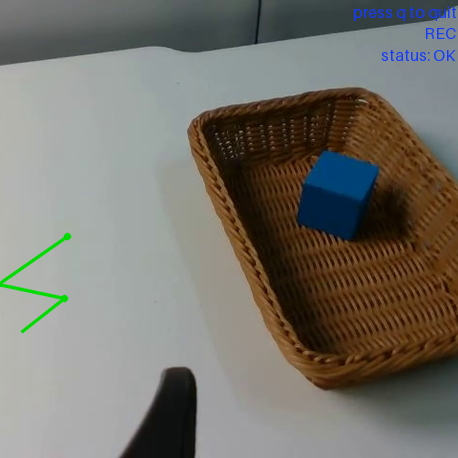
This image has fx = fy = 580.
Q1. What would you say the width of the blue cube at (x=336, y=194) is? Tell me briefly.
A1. Something like 55 mm.

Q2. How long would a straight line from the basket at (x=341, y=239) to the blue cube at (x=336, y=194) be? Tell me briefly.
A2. The distance is about 54 mm.

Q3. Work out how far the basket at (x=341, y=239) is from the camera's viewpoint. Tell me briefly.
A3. Looks like 529 mm.

